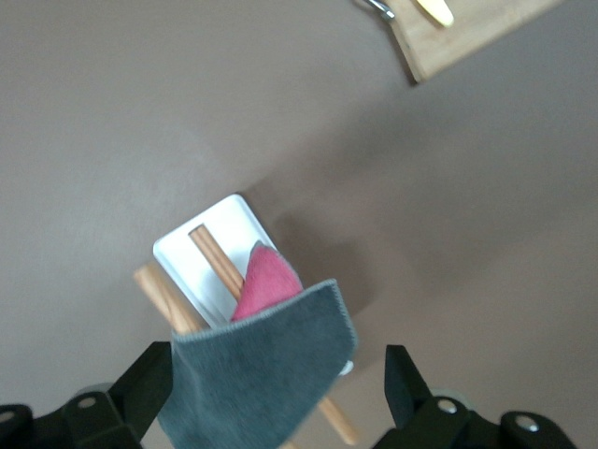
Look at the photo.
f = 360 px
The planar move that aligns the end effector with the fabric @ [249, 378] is 0.02 metres to the left and 0.04 metres down.
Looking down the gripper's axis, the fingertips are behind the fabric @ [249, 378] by 0.07 metres.
